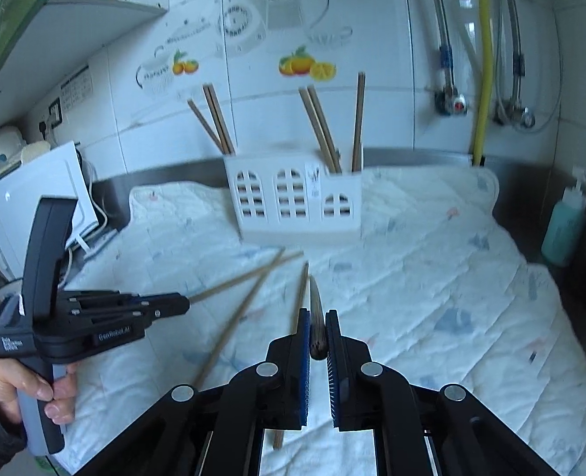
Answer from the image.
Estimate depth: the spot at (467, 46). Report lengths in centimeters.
30.8 centimeters
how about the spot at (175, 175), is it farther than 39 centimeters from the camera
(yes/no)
yes
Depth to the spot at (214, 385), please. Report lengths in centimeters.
21.3 centimeters
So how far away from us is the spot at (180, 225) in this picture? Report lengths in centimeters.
52.2 centimeters
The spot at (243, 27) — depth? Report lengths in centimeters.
38.1 centimeters
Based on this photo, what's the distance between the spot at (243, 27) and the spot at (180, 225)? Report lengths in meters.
0.407 meters
